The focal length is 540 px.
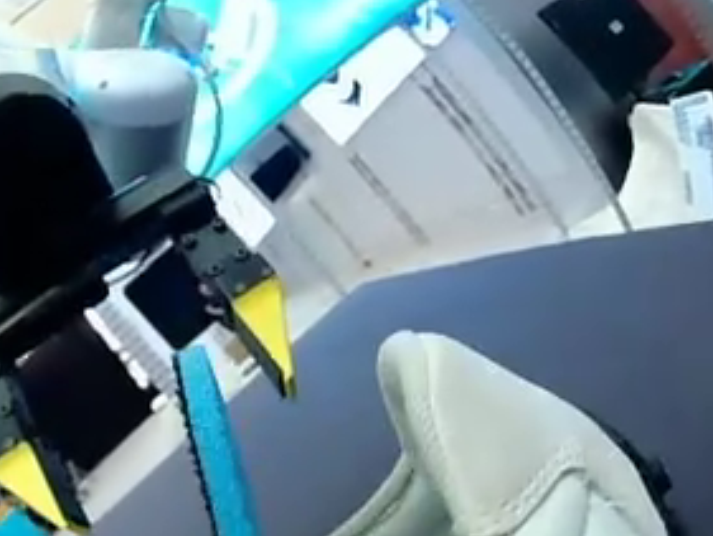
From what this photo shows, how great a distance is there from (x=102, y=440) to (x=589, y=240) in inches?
269.07

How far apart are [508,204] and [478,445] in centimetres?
406.4

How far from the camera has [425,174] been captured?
4397mm

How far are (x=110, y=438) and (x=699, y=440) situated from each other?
6969 millimetres

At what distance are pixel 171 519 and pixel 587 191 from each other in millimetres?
1852

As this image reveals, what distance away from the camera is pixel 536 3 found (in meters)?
1.596

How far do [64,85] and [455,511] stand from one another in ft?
1.165

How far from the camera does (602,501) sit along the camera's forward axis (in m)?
0.089

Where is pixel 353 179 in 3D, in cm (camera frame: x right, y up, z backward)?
(-0.7, 82.8, -495.3)

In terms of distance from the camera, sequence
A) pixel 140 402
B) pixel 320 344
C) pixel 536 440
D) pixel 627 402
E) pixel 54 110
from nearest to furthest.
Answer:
1. pixel 536 440
2. pixel 54 110
3. pixel 627 402
4. pixel 320 344
5. pixel 140 402

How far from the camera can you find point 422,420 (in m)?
0.093

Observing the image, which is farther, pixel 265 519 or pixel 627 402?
pixel 265 519

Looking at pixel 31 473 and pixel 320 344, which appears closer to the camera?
pixel 31 473

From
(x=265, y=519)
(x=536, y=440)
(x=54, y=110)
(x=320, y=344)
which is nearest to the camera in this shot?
(x=536, y=440)

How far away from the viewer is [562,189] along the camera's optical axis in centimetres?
196.7

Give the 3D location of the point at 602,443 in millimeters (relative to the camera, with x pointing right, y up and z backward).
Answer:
(52, -32, -99)

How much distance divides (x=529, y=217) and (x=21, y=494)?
153.19 inches

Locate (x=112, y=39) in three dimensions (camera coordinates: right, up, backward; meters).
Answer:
(-0.290, 0.316, -0.605)

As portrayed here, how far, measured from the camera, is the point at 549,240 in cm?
311.3

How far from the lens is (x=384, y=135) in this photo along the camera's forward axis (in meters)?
4.423

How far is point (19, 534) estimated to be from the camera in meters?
0.507

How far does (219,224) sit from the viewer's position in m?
0.208

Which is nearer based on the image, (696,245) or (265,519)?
(696,245)
